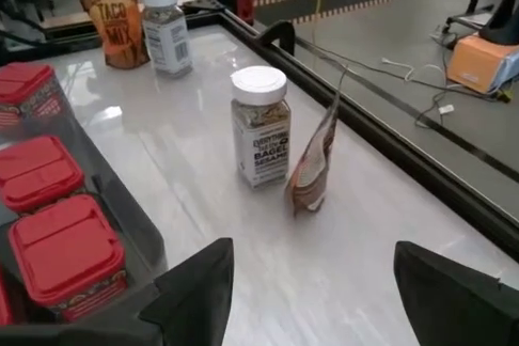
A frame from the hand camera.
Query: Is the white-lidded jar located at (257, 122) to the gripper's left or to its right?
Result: Left, that's it.
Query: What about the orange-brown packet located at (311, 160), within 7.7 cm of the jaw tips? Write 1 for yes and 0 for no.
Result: 0
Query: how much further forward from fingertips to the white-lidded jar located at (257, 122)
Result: It's 197 mm.
